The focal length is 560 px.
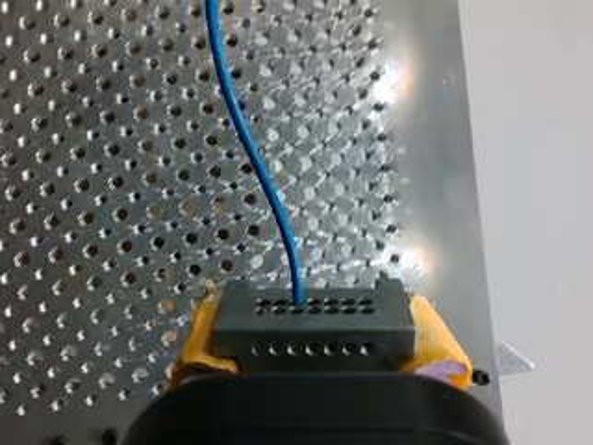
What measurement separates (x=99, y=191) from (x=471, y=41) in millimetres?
264

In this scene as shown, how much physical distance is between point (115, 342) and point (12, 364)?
0.062 metres

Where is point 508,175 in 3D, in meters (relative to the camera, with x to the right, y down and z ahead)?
(0.148, -0.033, 0.388)

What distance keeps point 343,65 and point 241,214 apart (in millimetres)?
117

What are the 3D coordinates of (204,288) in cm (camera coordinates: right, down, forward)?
(-5.8, 4.2, 35.2)

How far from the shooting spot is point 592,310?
0.397m

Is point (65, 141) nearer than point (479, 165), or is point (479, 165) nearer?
point (65, 141)

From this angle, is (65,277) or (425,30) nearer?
(65,277)

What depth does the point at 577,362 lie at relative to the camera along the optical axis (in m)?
0.395

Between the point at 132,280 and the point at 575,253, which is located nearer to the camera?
the point at 132,280

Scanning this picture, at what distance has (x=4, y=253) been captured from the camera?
0.340 meters

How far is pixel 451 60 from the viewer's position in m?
0.373

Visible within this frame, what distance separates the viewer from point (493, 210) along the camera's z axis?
1.271 feet

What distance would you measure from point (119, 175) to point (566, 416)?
34.8cm

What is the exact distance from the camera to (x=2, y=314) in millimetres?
339

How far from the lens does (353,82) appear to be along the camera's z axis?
36.5 centimetres

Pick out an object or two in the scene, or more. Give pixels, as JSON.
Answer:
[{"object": "blue cable", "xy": [252, 147]}, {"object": "dark connector", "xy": [312, 325]}]

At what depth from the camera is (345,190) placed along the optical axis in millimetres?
366
